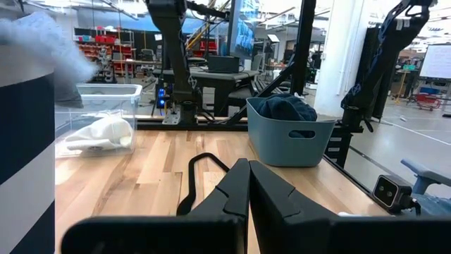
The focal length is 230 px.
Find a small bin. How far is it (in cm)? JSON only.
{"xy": [106, 118], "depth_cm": 57.0}
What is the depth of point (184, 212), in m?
0.41
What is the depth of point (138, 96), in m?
0.60
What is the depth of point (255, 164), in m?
0.10
